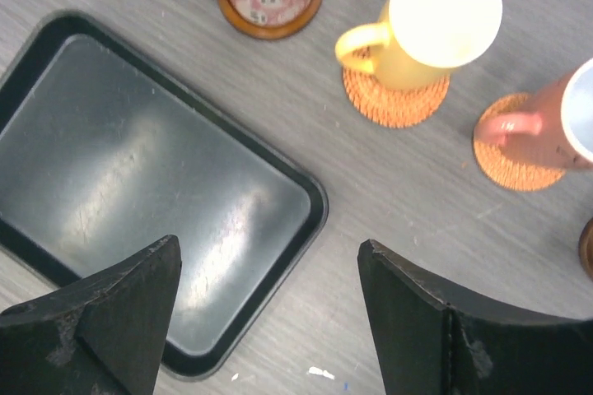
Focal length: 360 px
<question>Give the horizontal offset in the image from the fingertips to the pink mug near (564,132). I need it in cm. Answer in a sentence.</question>
<answer>The left-right offset of the pink mug near (564,132) with respect to the end effector is 20.9 centimetres right.</answer>
<question>Horizontal alignment with the cream-lined cup near (431,34) requires moving which way, left or right? Answer in a sentence.</question>
<answer>From the hand's current position, the cream-lined cup near (431,34) is to the right.</answer>
<question>What is the distance between the camera and the pink mug near (564,132)? I need it in cm. Answer in a sentence.</question>
<answer>From the look of it, the pink mug near (564,132) is 25.1 centimetres from the camera.</answer>
<question>am i left of the brown coaster near (394,109)
Yes or no?</question>
<answer>Yes</answer>
<question>How far should the end effector advance along its axis to be level with the brown coaster near (394,109)? I need it in cm. Answer in a sentence.</question>
<answer>The fingertips would draw even with the brown coaster near (394,109) after a forward move of 21.9 centimetres.</answer>
